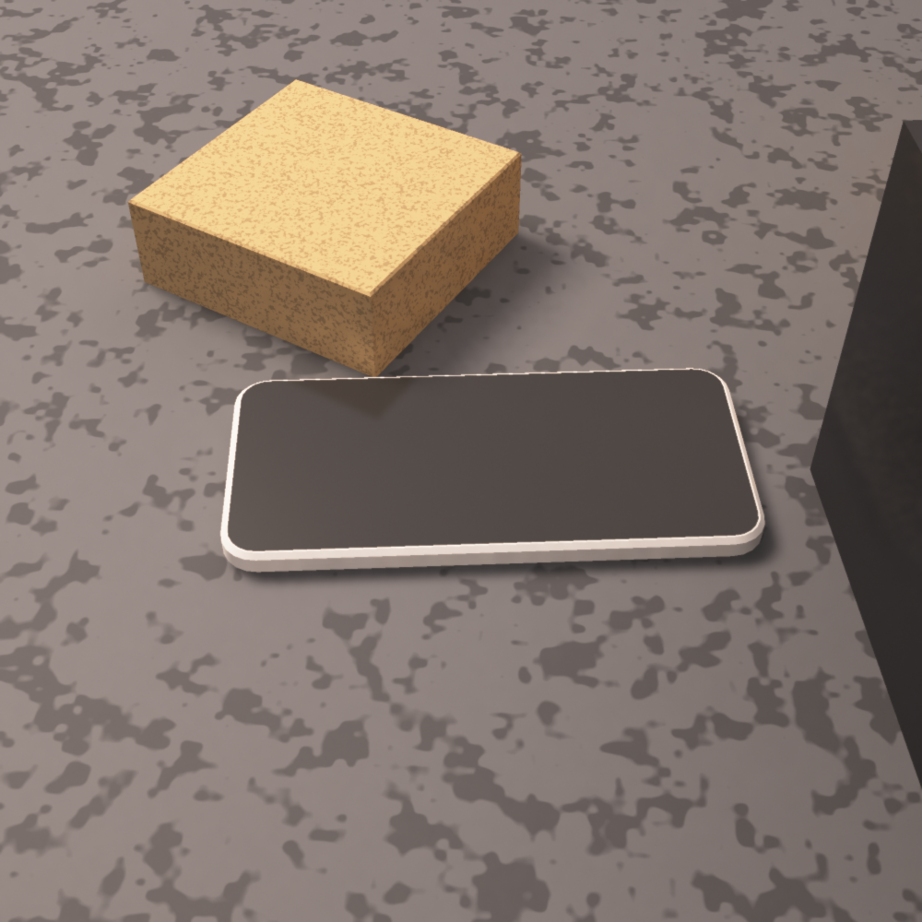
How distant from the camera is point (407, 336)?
442 millimetres

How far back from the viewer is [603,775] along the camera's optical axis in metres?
0.330

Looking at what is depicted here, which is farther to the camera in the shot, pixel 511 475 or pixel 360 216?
pixel 360 216

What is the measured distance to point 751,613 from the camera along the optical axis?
36.6 centimetres

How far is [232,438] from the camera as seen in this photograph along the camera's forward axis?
0.404 meters

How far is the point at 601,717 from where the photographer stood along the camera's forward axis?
0.342 metres

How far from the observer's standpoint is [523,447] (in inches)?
15.75

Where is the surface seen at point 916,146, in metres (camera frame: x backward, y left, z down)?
(-0.313, -0.107, -0.074)

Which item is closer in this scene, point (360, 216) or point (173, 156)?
point (360, 216)

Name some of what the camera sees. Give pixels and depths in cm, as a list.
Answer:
- phone [487, 471]: 39.3 cm

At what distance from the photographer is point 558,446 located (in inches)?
15.77

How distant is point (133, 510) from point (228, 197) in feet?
0.385

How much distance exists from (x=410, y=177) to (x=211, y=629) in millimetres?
178

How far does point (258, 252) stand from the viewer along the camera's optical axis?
0.426 metres

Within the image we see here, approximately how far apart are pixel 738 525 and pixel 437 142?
7.19 inches

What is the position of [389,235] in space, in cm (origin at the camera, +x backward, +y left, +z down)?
(-43.1, 2.3, -7.3)

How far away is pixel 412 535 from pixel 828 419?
12.5cm
